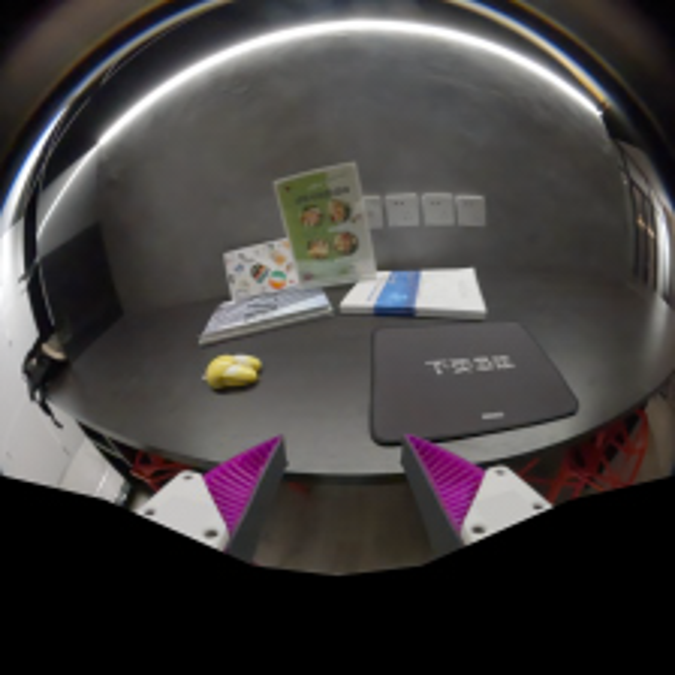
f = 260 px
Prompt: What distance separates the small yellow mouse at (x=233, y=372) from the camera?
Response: roughly 375 millimeters

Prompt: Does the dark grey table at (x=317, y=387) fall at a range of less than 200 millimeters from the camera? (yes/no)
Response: no

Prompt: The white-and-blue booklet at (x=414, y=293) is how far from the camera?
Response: roughly 551 millimeters

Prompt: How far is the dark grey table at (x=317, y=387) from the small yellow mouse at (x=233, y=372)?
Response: roughly 131 millimeters

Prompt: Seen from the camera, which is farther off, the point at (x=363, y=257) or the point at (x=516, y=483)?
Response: the point at (x=363, y=257)

